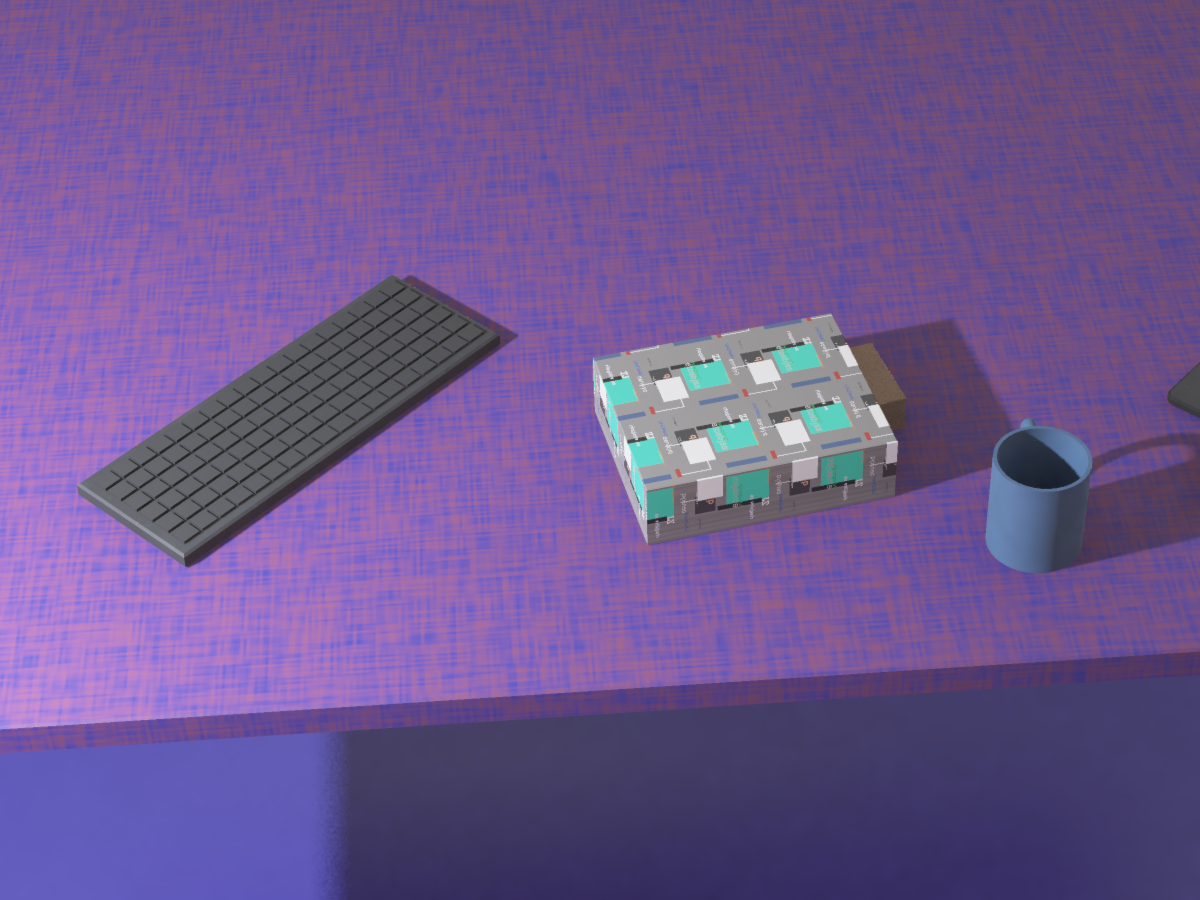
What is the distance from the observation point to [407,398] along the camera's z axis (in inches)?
88.29

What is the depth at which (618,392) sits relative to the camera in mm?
2169

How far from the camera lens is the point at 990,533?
209.6cm

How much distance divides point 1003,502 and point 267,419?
607mm

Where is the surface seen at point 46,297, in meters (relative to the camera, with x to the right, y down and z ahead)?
(-0.487, -0.134, 2.378)

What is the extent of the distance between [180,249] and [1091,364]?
2.663 ft

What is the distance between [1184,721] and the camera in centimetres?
297.1

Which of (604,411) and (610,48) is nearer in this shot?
(604,411)

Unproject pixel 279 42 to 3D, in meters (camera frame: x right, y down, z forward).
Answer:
(-0.317, -0.403, 2.672)

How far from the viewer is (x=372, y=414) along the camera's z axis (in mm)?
2227

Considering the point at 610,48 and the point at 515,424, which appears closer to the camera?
the point at 515,424

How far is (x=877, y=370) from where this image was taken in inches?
87.44

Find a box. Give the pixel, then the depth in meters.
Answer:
[743, 428], 2.132 meters

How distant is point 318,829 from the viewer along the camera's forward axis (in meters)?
2.891

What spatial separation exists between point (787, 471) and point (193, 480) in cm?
47.6

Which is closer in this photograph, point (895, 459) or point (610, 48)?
point (895, 459)

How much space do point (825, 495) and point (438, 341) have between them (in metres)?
0.374

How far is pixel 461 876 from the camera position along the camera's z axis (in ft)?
9.308
